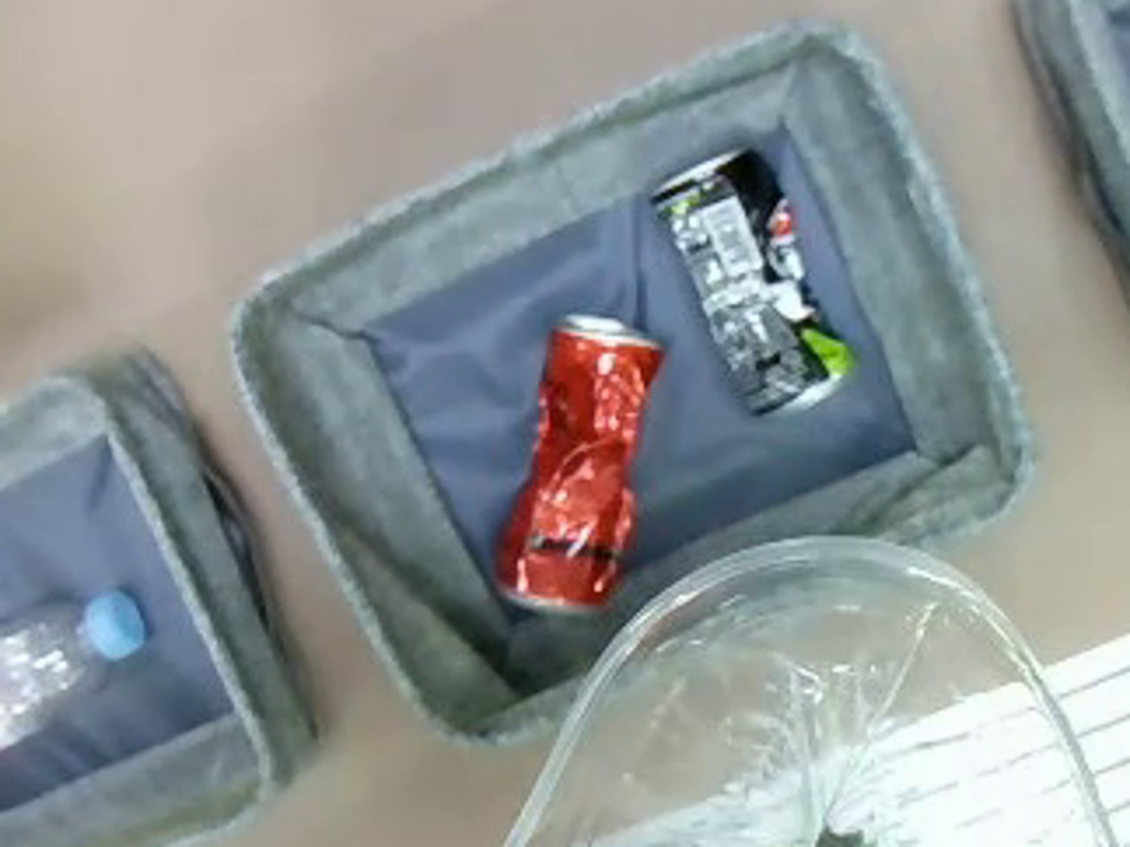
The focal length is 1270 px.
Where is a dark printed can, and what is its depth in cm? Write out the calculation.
Pixel: (725, 211)
Endpoints: (705, 166), (811, 402)
Apparent span = √((811 − 705)² + (402 − 166)²) = 259 px
True span ≈ 10.8 cm
Distance = focal length × true span ÷ apparent span = 1270 × 10.8 ÷ 259 = 53.0 cm
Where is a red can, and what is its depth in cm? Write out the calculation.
Pixel: (561, 540)
Endpoints: (548, 607), (617, 325)
Apparent span = √((617 − 548)² + (607 − 325)²) = 290 px
True span ≈ 12.5 cm
Distance = focal length × true span ÷ apparent span = 1270 × 12.5 ÷ 290 = 54.7 cm
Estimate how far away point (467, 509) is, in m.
0.583
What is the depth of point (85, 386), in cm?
49.8
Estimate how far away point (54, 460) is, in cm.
57.4
